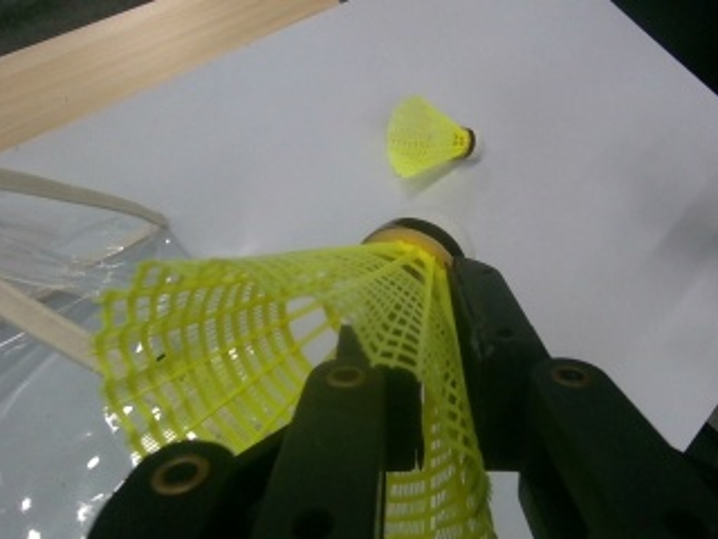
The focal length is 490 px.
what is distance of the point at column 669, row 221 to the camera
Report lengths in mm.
446 mm
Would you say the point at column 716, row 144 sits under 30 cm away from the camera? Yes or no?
no
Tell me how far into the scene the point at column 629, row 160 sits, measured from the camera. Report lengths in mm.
467 mm
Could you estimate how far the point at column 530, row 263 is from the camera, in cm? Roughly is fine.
41 cm
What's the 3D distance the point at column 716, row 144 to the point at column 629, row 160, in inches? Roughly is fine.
5 in
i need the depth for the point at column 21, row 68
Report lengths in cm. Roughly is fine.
42 cm
